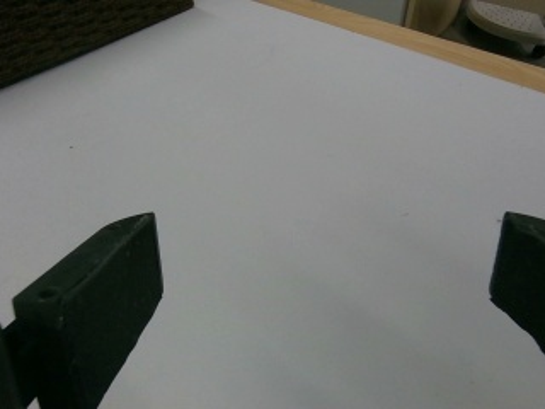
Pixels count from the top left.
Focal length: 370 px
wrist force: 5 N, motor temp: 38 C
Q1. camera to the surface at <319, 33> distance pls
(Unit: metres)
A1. 0.448

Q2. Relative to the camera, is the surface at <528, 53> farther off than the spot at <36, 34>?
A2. Yes

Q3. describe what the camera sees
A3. A mostly bare white tabletop with a wooden edge, seen between two dark gripper fingers, with a dark brown woven-looking item at the top left.

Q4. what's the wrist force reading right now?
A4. 5 N

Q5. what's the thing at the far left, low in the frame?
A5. It's one of the gripper's dark fingers.

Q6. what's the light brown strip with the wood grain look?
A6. wooden table edge

